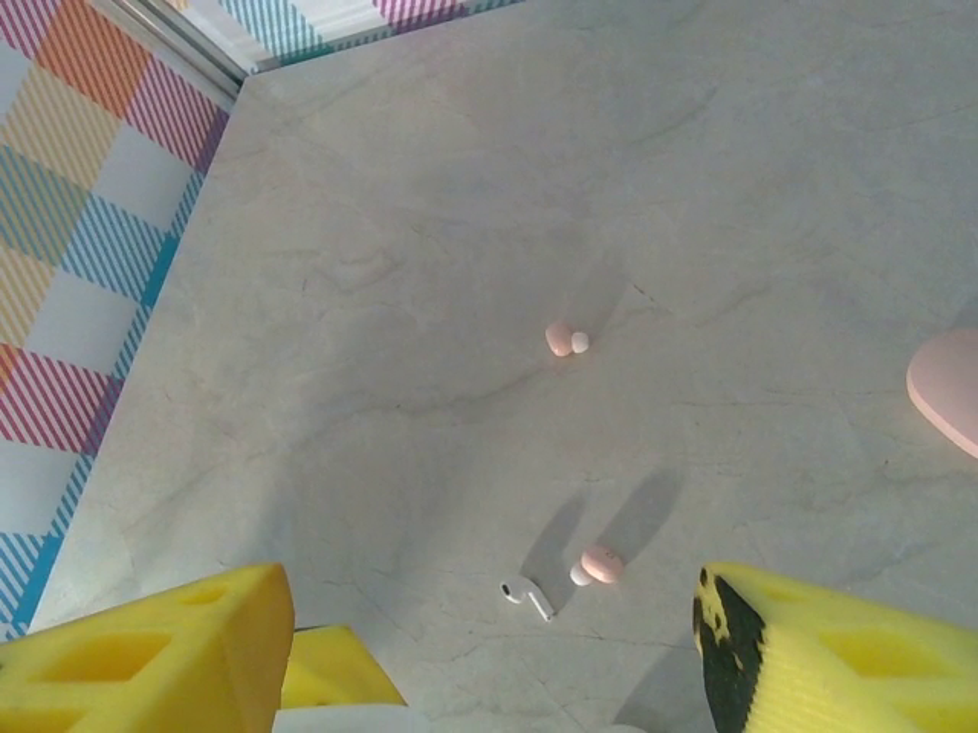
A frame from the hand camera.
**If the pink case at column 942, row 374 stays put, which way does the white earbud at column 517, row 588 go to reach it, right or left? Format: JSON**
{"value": "right"}

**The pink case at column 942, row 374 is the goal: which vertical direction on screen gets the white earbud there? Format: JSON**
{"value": "up"}

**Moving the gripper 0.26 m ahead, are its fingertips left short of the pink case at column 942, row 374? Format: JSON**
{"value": false}

